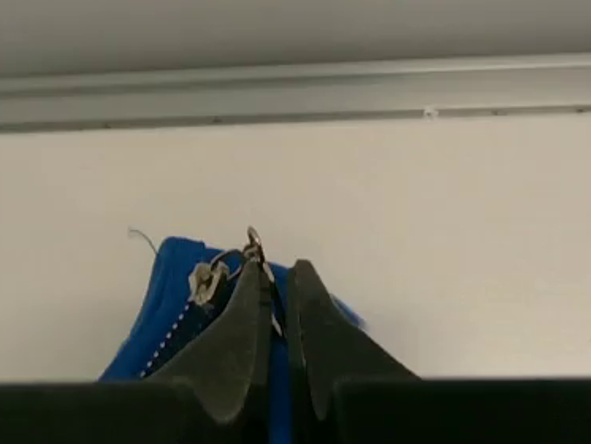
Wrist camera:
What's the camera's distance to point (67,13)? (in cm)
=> Depth: 41.9 cm.
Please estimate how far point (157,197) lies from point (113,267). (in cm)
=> Close to 5.3 cm.
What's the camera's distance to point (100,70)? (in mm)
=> It's roughly 477 mm from the lens.
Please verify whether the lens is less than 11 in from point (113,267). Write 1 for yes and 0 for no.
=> 0
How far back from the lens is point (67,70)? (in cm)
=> The camera is 47.9 cm from point (67,70).
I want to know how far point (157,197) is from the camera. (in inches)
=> Close to 16.1 in.
